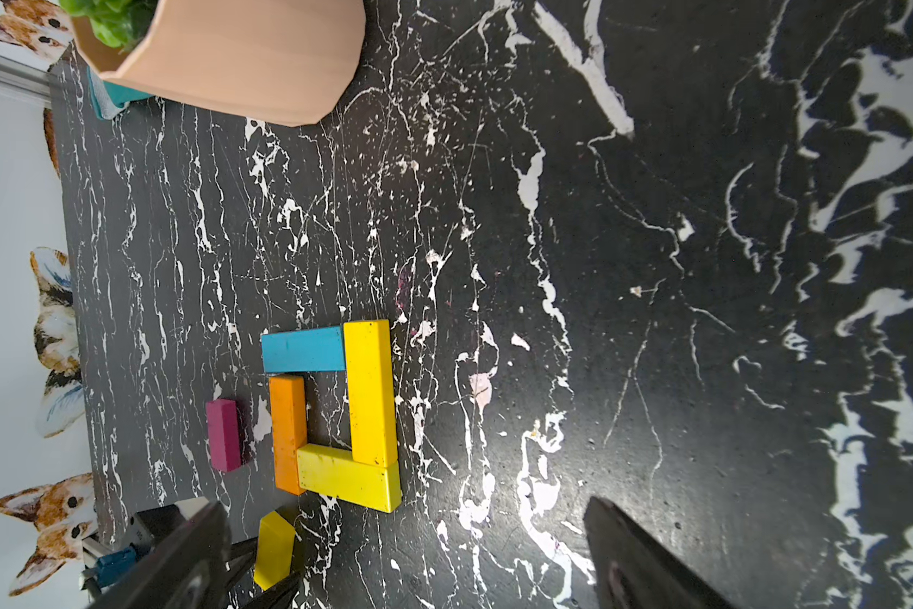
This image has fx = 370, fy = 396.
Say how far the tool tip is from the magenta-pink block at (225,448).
That's about 310 mm.

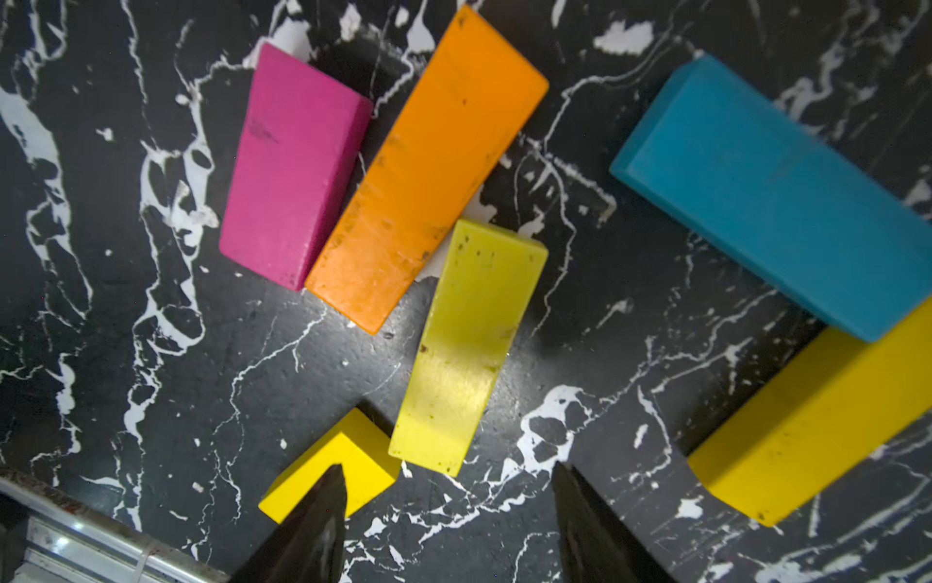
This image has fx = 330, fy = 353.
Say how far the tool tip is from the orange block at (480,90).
That's about 102 mm.

